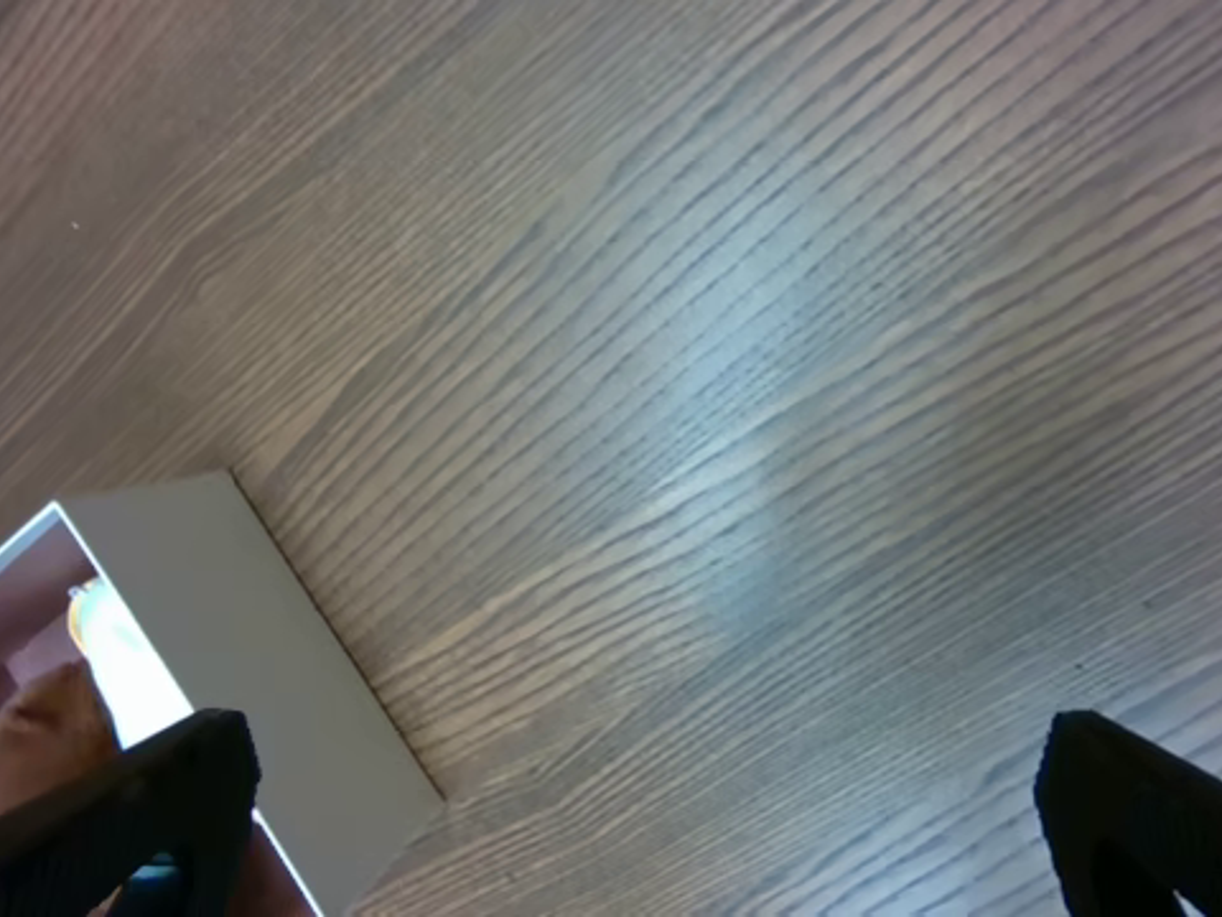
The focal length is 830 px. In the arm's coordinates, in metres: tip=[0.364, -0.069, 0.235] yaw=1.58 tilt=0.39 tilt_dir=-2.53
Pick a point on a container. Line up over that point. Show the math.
Container: at (311, 666)
Where the gripper would land: (776, 477)
Error right in the picture: about -0.200 m
Error up in the picture: about -0.089 m
Picture right, in the arm's axes = (cos(yaw), sin(yaw)) = (cos(1.58), sin(1.58)) = (-0.009, 1.000)
Picture up, in the arm's axes = (-sin(yaw), cos(yaw)) = (-1.000, -0.009)
Move = error right * picture right + error up * picture up = -0.200 * (-0.009, 1.000) + (-0.089) * (-1.000, -0.009) = (0.091, -0.199) m
New position = tip + move = (0.364, -0.069) + (0.091, -0.199) = (0.455, -0.268) m
Distance to move = sqrt(0.091^2 + (-0.199)^2) = 0.219 m
Lined up to begin with (within 0.02 m)? 0.219 >= 0.02, so no
